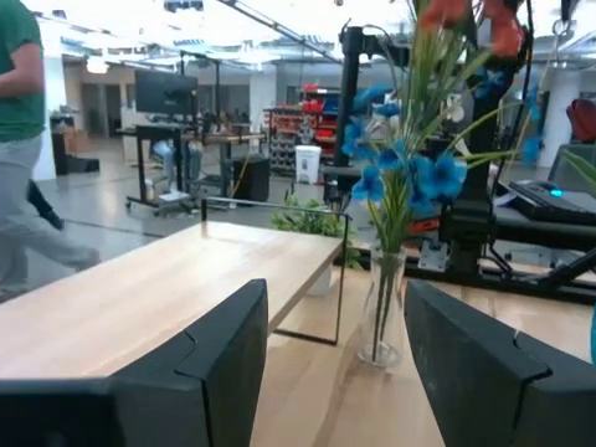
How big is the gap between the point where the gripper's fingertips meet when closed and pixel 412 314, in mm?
20

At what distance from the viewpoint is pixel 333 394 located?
430mm

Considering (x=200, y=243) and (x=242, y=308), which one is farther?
(x=200, y=243)

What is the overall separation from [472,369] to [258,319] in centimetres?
4.4

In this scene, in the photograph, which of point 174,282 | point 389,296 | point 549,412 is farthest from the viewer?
point 389,296

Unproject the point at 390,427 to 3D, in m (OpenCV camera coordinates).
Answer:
(0.090, 0.199, 0.387)

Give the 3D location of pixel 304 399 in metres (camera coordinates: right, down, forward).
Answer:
(0.007, 0.186, 0.423)

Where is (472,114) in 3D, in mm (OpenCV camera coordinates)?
(294, -183, 673)

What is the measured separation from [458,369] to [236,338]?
0.043 metres

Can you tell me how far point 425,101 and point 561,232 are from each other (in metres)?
0.943

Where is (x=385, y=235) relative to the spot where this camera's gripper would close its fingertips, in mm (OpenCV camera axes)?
(84, -7, 327)

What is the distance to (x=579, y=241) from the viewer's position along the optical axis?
1090 millimetres

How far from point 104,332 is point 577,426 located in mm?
281

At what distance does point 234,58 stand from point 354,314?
407.1cm

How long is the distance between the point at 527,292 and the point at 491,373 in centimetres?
77.9

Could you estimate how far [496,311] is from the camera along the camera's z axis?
65.4 centimetres

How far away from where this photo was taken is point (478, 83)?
644 millimetres

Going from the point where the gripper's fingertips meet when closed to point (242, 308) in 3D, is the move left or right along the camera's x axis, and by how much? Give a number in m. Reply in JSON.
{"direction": "left", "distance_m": 0.023}

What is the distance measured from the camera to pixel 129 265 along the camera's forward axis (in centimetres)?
38.3

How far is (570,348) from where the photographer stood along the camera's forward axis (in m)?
0.554

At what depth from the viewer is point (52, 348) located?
25.3 cm

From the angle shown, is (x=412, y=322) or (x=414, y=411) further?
(x=414, y=411)

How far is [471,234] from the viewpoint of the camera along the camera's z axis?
0.741m

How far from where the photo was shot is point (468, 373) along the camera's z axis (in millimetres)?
73

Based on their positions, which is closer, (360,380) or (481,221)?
(360,380)

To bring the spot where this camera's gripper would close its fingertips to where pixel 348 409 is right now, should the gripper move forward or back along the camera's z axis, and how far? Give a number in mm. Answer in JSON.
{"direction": "forward", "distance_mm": 301}

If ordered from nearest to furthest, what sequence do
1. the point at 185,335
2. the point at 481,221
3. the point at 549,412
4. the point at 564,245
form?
the point at 549,412 < the point at 185,335 < the point at 481,221 < the point at 564,245
